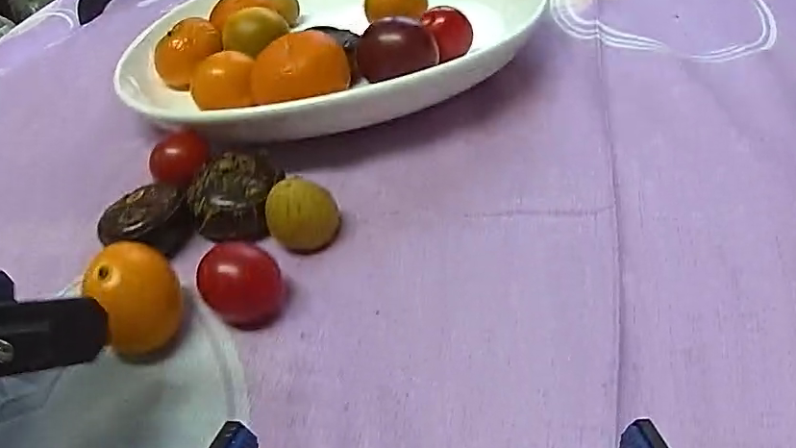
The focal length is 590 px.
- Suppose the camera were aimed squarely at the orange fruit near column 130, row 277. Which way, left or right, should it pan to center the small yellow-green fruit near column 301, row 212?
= right
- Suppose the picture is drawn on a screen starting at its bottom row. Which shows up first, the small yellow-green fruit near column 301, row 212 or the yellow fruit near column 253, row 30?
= the small yellow-green fruit
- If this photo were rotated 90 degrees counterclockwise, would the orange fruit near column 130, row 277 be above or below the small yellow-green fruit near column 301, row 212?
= below
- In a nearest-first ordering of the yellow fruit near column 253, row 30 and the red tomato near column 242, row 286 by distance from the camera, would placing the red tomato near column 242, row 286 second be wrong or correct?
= wrong
